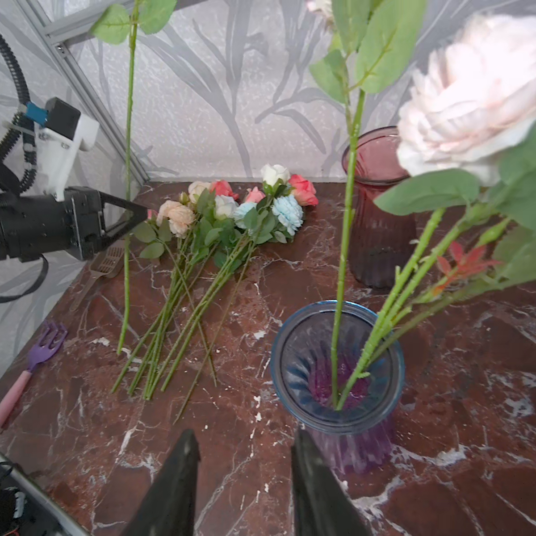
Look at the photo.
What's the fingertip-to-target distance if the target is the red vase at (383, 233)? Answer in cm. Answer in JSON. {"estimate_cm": 38.7}
